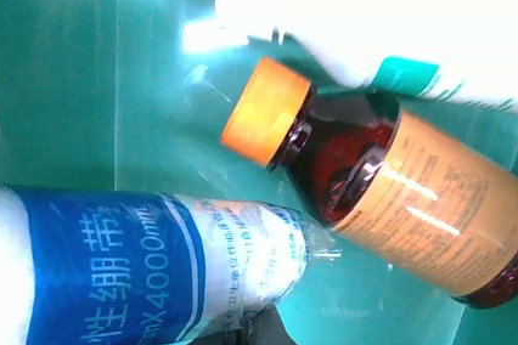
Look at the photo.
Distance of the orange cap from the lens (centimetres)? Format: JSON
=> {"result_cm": 12.9}
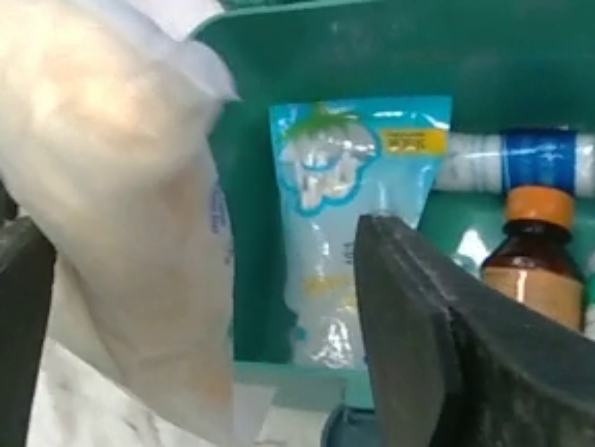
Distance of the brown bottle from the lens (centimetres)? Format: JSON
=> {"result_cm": 33.7}
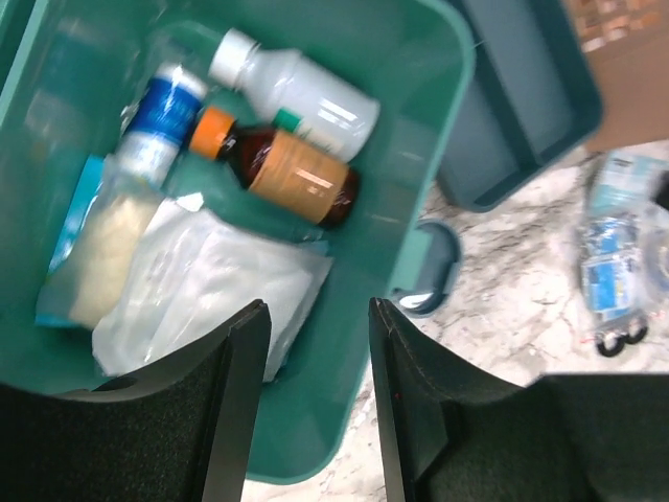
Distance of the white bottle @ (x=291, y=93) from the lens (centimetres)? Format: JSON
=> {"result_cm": 23.5}
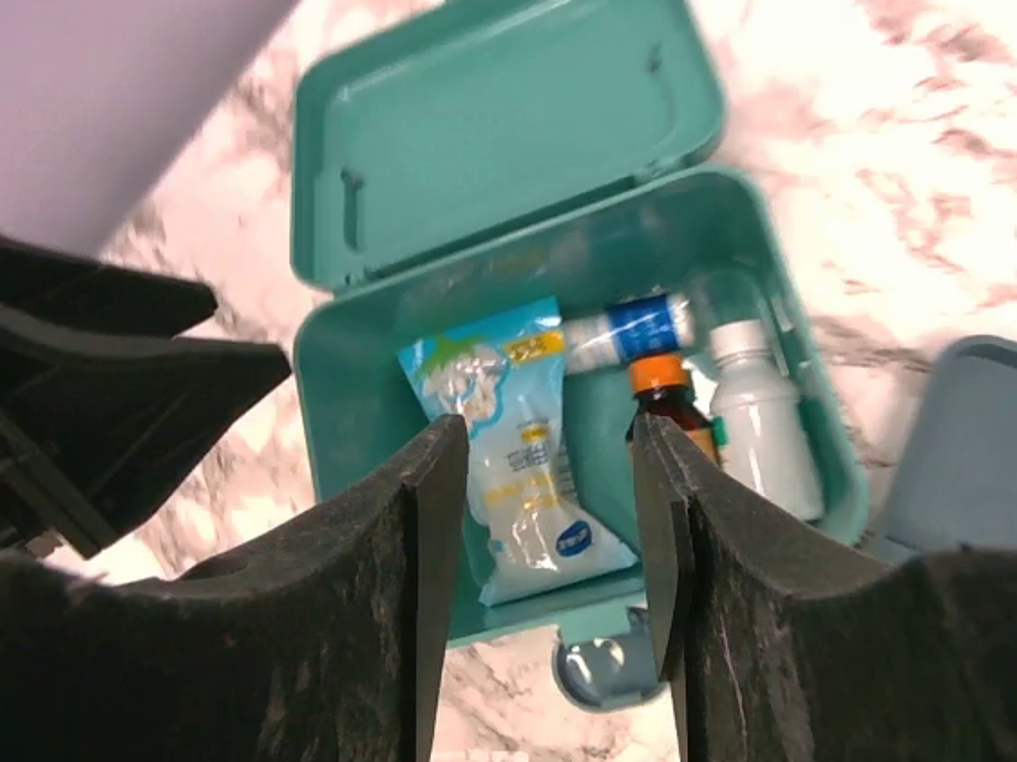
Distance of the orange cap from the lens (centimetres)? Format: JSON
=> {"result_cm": 36.0}
